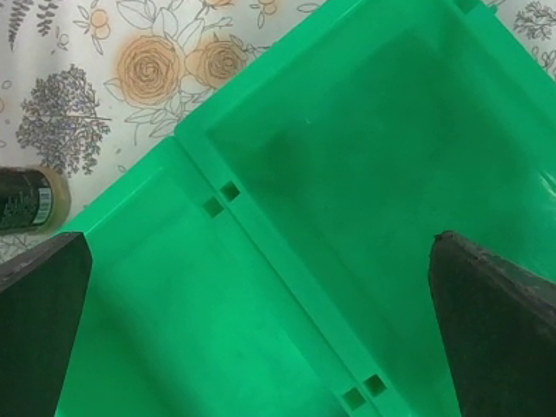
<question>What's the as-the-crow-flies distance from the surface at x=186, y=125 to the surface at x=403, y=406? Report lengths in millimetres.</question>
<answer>133 mm.</answer>
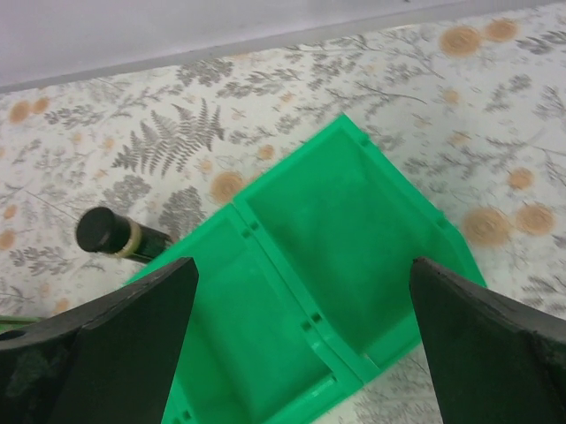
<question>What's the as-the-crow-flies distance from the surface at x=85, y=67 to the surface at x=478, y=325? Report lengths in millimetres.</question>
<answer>641 mm.</answer>
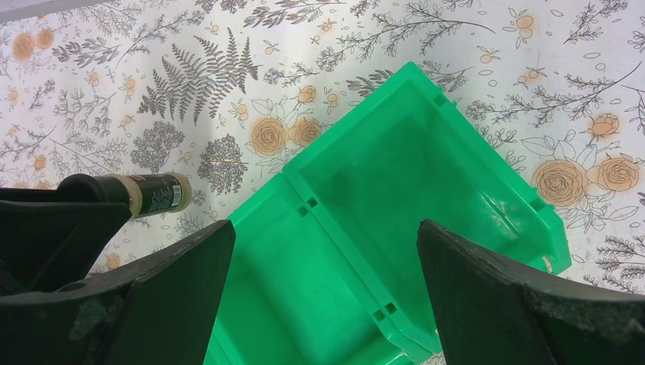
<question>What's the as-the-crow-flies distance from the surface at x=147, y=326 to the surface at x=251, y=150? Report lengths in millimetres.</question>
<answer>272 mm.</answer>
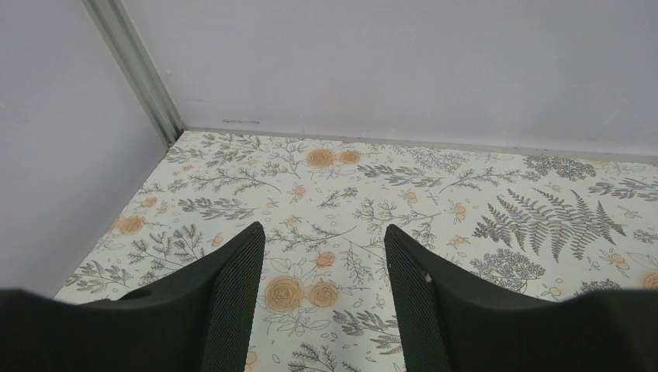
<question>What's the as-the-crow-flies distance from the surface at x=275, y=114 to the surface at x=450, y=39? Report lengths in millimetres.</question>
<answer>265 mm.</answer>
